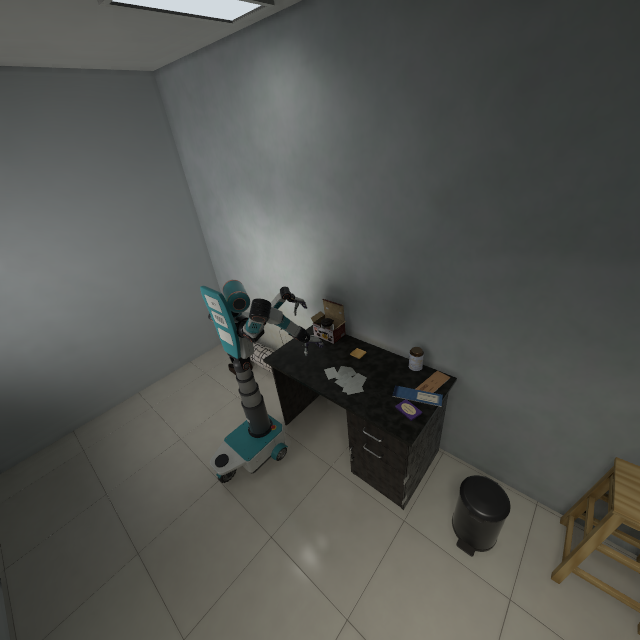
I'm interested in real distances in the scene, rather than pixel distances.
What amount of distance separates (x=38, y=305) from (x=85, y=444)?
1266 mm

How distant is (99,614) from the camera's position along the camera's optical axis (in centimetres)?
170.5

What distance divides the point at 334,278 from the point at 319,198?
56.1 cm

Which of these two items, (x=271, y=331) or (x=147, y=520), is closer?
(x=147, y=520)

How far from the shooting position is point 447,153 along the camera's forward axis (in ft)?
4.572

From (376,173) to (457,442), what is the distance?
188.5 cm

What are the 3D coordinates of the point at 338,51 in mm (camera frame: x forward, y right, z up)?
(1502, 91, 1319)

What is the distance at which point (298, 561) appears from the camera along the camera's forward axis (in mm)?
1821

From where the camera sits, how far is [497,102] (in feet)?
3.930

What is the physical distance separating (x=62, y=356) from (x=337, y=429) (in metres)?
2.447

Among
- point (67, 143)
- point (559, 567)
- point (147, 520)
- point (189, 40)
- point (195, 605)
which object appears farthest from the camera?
point (67, 143)

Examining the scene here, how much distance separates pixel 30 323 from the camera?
241.6 centimetres

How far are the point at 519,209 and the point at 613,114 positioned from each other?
38.1 centimetres

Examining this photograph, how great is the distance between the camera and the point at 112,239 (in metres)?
2.666

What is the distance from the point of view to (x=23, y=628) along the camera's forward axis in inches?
66.42

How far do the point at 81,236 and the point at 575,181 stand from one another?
3.214 meters

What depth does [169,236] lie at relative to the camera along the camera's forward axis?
3.015 meters

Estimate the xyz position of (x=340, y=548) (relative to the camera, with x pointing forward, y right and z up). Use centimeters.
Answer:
(185.6, 12.4, -138.7)

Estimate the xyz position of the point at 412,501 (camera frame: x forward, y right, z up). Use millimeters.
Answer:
(2040, 617, -1211)

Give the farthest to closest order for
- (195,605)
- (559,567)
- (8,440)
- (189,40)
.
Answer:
(8,440) > (189,40) > (195,605) > (559,567)

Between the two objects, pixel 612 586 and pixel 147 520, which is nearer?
pixel 612 586

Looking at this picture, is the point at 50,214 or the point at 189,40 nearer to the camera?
the point at 189,40

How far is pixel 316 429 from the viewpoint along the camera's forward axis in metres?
2.606
